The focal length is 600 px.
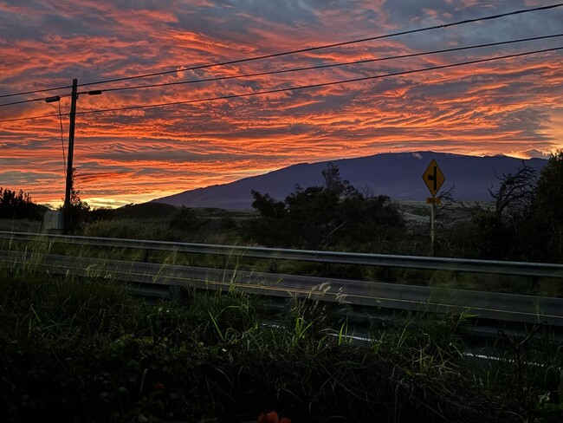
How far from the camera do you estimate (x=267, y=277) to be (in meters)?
12.2

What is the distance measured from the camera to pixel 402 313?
6.86m

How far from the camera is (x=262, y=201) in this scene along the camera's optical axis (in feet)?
100

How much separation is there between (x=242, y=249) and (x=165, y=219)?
77.4ft

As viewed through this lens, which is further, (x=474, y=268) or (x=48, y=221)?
(x=48, y=221)

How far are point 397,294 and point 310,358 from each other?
5993 millimetres

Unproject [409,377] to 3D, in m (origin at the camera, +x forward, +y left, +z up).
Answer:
(3.98, -0.85, -1.11)

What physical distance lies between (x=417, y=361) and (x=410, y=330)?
29.3 inches

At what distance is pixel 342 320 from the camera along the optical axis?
6094 mm

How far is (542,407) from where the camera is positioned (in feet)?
12.8

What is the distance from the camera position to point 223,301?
6.30 m

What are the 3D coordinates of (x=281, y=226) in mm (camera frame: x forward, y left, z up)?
(26062, 19, -664)

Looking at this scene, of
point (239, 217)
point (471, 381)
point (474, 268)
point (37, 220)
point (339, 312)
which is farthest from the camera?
point (239, 217)

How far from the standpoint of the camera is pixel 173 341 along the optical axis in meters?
5.62

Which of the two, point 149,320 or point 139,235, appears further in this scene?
point 139,235

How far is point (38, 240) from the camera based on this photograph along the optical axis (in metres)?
11.5

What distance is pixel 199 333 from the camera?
5.71 meters

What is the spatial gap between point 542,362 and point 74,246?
15.2m

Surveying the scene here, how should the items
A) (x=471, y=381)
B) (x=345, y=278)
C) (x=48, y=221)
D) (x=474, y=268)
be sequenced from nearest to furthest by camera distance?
(x=471, y=381), (x=474, y=268), (x=345, y=278), (x=48, y=221)

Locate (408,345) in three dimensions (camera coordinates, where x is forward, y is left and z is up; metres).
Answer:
(5.32, -1.13, -1.20)

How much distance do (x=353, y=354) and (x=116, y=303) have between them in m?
3.37

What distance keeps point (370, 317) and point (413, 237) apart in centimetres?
1656

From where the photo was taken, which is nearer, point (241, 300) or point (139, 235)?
point (241, 300)
